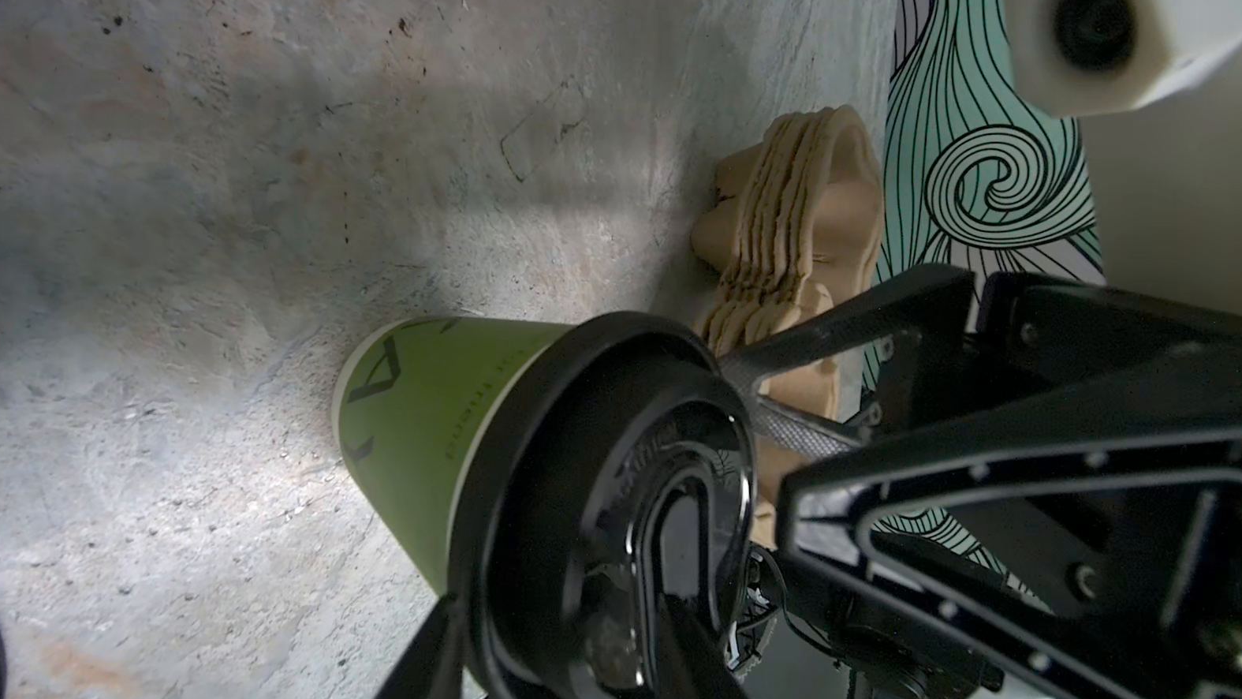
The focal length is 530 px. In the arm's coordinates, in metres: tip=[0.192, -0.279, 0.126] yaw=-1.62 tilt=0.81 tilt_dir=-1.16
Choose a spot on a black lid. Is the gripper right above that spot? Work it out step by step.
Black lid: at (601, 486)
Going straight down, the gripper lands at: (552, 622)
Gap right in the image ≈ 0.009 m
Gap up in the image ≈ 0.022 m
Image right, in the arm's axes = (cos(yaw), sin(yaw)) = (cos(-1.62), sin(-1.62)) = (-0.049, -0.999)
Image up, in the arm's axes = (-sin(yaw), cos(yaw)) = (0.999, -0.049)
Move = gap right · image right + gap up · image up = 0.009 · (-0.049, -0.999) + 0.022 · (0.999, -0.049) = (0.022, -0.010) m
Target = tip + move = (0.192, -0.279) + (0.022, -0.010) = (0.214, -0.289) m
Distance to move = √(0.022² + (-0.010)²) = 0.024 m
Lined up (within 0.02 m)? 0.024 ≥ 0.02, so no
